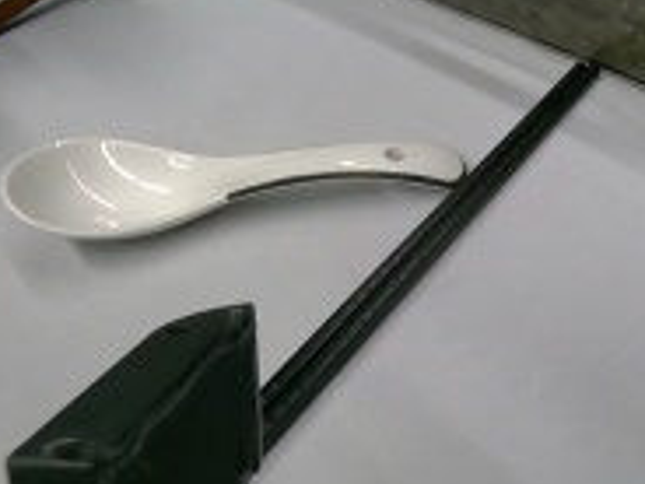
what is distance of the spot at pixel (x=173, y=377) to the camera 80 millimetres
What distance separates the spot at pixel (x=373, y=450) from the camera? 169 millimetres
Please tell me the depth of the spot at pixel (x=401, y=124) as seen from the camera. 255 millimetres
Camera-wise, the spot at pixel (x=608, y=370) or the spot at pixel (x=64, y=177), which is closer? The spot at pixel (x=608, y=370)
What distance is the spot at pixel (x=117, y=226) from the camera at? 236 millimetres
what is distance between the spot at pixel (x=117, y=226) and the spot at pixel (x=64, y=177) 29 millimetres
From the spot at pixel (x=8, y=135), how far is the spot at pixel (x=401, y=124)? 155 millimetres
